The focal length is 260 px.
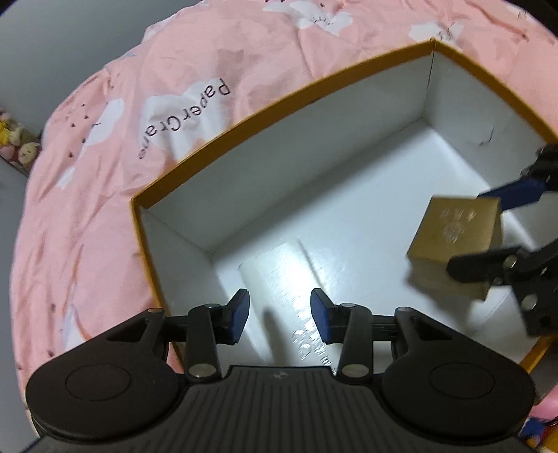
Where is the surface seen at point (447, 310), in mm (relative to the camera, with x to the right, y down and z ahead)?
(147, 68, 184)

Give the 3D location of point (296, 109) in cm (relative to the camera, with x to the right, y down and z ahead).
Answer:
(1.3, -8.9, 17.3)

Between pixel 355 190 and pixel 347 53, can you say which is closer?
pixel 355 190

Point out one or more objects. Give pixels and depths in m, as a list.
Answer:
- white box (279, 268): 0.217 m
- big box (280, 105): 0.163 m
- gold box (453, 237): 0.139 m

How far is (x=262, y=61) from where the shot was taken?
0.300 meters

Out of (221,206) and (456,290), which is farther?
(221,206)

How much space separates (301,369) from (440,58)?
0.271m

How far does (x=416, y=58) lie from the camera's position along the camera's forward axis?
17.9 centimetres

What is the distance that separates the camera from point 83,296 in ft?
0.662

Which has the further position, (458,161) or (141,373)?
(458,161)

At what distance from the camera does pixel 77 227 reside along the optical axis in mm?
277

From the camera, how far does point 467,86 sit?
0.533 ft

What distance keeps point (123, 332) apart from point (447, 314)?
0.759 ft

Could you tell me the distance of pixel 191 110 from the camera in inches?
12.05

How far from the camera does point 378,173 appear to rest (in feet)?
0.814

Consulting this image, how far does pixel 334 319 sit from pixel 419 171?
209 millimetres

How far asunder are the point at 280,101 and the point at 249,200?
91 millimetres

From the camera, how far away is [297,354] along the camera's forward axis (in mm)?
184
